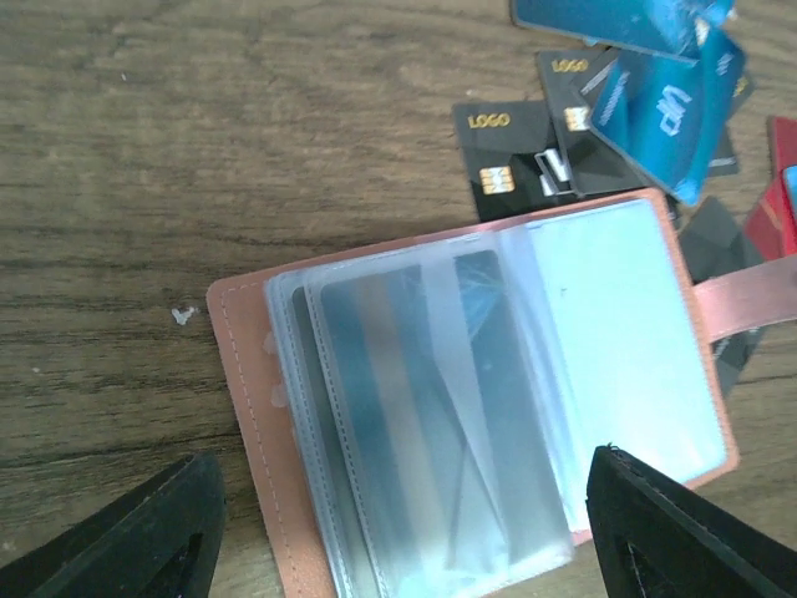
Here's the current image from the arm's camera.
Query: To bring the thin leather-like cover at column 237, row 305 to the strap at column 751, row 298, should the robot move it toward the left or the right side of the image?
(A) right
(B) left
Result: A
Query: Is the blue credit card at column 663, row 109 positioned on the right or on the left of the thin leather-like cover at column 237, row 305, as seen in the image?
(A) right
(B) left
Result: A
Query: To put the thin leather-like cover at column 237, row 305 at the blue credit card at column 663, row 109, which way in the frame must it move? Pick up or down.
(A) down
(B) up
Result: B
Query: For moving the strap at column 751, row 298 to the blue credit card at column 663, row 109, state the direction in the image: up or down.
(A) up
(B) down
Result: A
